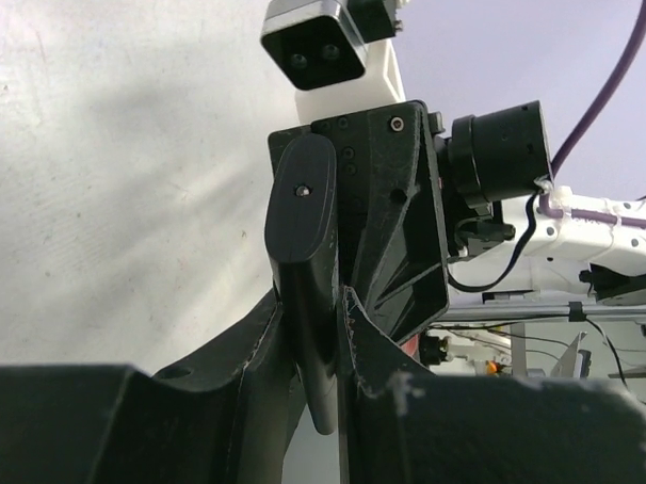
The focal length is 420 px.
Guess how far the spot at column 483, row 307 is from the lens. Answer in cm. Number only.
83.9
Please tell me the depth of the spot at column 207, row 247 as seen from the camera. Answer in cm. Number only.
36.7
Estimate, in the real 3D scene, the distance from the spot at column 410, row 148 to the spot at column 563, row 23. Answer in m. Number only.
0.641
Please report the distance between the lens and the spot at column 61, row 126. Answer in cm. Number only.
24.3
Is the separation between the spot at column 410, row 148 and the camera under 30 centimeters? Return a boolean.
True
